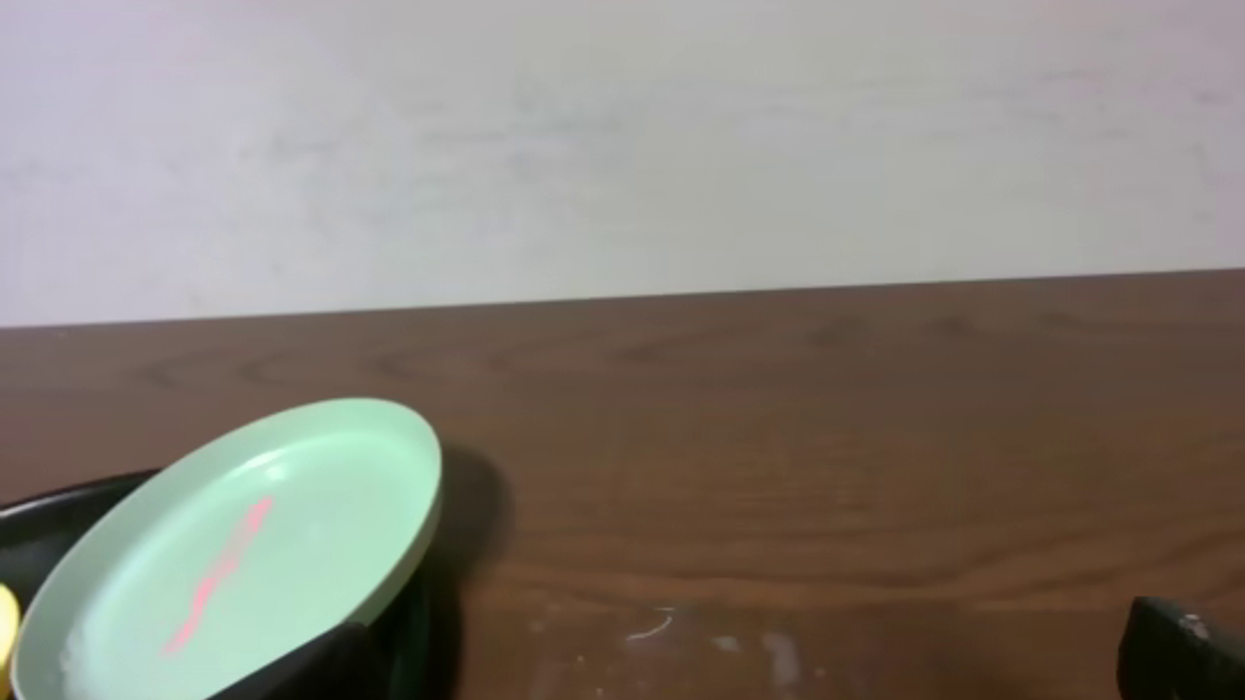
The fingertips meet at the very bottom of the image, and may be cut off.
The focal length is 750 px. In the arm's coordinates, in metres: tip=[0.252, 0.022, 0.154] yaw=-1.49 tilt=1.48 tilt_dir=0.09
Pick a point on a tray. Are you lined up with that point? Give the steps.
Tray: pixel (254, 553)
Where the gripper would land if lowered straight down: below the image
Gap right in the image ≈ -0.243 m
Gap up in the image ≈ 0.208 m
Image right, in the arm's axes = (cos(yaw), sin(yaw)) = (cos(-1.49), sin(-1.49)) = (0.081, -0.997)
Image up, in the arm's axes = (-sin(yaw), cos(yaw)) = (0.997, 0.081)
Move = gap right × image right + gap up × image up = -0.243 × (0.081, -0.997) + 0.208 × (0.997, 0.081) = (0.188, 0.259) m
Goal = tip + move = (0.252, 0.022) + (0.188, 0.259) = (0.440, 0.281) m
Length of the move = √(0.188² + 0.259²) = 0.320 m
Lined up (within 0.02 m)? 0.320 ≥ 0.02, so no
